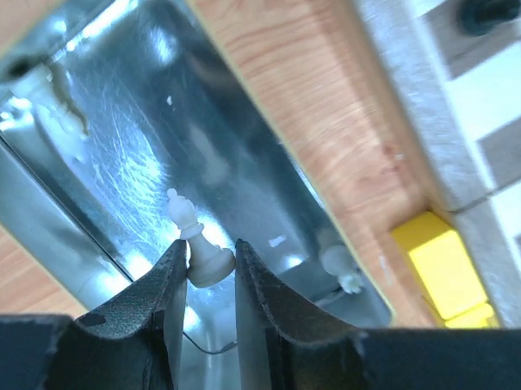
Operator: Give your best guess for how wide the yellow block near (430, 241) is. Roughly is fine.
Robot: 3cm.
Operator: Camera distance of the yellow block near (430, 241)? Roughly is fine.
Robot: 18cm.
Operator: How far does the yellow block near (430, 241) extend at its longest? Roughly is fine.
Robot: 6cm.
Operator: Distance of the yellow block near (430, 241) relative to the small white pawn near (212, 263)? Roughly is fine.
Robot: 12cm.
Operator: Camera distance of the small white pawn near (212, 263)? Roughly is fine.
Robot: 14cm.
